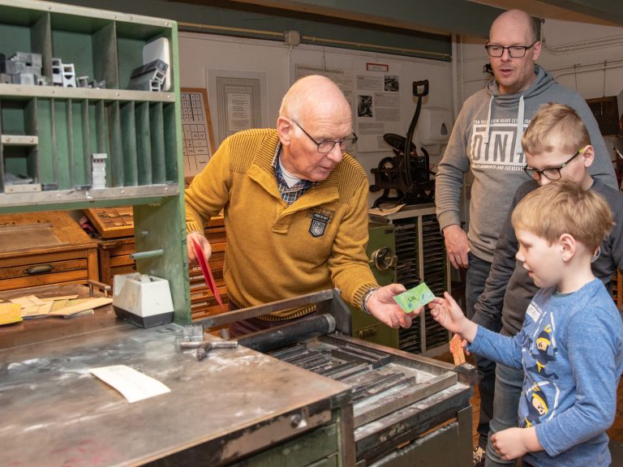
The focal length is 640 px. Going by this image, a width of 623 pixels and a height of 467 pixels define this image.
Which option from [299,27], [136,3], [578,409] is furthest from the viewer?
[299,27]

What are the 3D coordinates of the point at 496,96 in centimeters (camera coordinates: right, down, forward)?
(69, -51, 233)

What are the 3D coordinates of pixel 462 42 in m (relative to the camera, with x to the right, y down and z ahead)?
(1.30, -1.64, 5.39)

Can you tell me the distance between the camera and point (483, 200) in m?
2.32

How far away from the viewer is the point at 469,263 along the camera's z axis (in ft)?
7.96

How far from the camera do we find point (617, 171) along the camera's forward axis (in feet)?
13.4

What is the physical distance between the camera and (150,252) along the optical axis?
1531 mm

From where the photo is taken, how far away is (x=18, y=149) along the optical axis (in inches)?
53.9

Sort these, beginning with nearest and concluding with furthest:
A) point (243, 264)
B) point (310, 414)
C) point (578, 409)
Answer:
point (310, 414), point (578, 409), point (243, 264)

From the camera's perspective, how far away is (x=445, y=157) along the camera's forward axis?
8.53 ft

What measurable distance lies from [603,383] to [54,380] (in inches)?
42.5

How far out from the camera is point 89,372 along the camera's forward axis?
121 centimetres

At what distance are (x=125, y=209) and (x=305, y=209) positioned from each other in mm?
1645

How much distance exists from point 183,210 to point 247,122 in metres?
2.72

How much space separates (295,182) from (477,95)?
37.9 inches

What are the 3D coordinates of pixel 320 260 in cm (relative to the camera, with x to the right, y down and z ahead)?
(3, 8, 199)

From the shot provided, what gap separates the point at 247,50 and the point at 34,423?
3.43 m

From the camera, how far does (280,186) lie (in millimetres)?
1938

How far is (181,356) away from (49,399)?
26cm

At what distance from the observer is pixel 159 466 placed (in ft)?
2.84

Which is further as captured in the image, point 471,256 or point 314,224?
point 471,256

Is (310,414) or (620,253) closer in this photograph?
(310,414)
